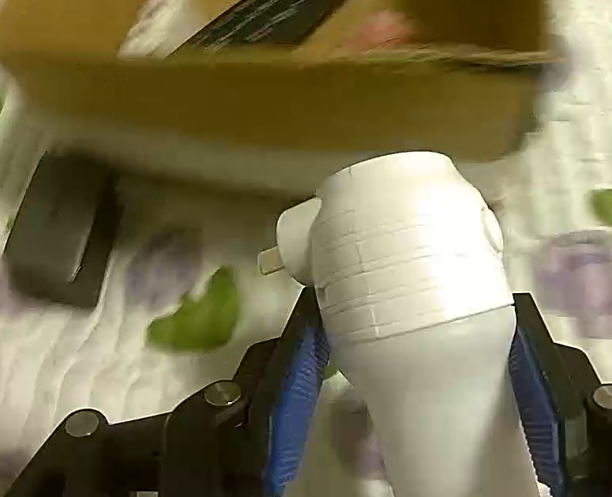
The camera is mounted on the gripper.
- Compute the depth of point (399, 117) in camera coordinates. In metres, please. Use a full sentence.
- The range from the camera to point (399, 117) is 0.134 m.
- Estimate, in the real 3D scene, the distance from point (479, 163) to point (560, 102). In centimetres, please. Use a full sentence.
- The distance separating point (479, 163) and point (560, 102) is roughly 8.5 cm.
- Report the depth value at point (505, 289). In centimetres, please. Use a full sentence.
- From the lens, point (505, 289) is about 9.5 cm away.
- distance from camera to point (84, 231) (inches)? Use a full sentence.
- Relative to the camera, point (84, 231) sits at a depth of 7.9 in.
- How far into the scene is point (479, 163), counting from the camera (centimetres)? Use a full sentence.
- Measured from the camera, point (479, 163) is 15.2 cm away.
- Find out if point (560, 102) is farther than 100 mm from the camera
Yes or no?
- yes
